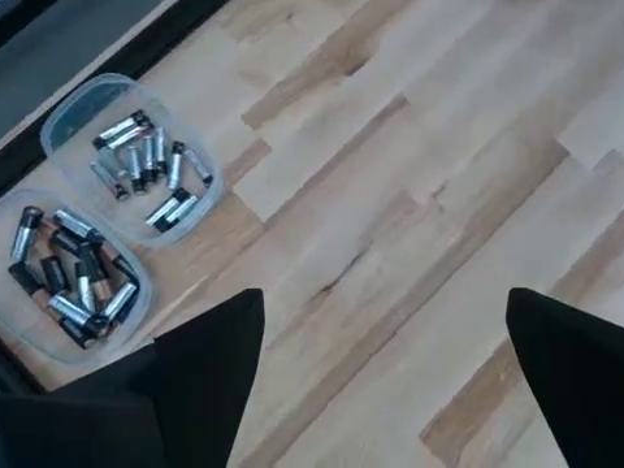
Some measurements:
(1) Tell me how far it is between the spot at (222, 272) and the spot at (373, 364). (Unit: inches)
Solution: Roughly 6.1 inches.
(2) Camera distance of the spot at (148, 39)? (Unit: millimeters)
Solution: Roughly 408 millimeters.
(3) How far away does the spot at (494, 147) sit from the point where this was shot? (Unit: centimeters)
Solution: Roughly 38.1 centimeters.
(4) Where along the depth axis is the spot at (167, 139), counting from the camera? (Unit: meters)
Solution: Roughly 0.406 meters.
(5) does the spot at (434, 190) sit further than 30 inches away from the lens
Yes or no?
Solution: No.
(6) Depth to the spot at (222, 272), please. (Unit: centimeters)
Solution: Roughly 38.1 centimeters.
